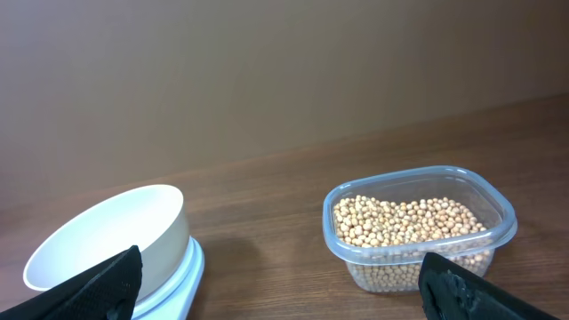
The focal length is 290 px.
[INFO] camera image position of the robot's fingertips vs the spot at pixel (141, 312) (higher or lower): higher
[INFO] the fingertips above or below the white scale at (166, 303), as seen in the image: above
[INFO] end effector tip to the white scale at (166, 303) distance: 0.27 m
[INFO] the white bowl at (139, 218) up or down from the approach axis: down
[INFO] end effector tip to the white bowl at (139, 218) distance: 0.36 m
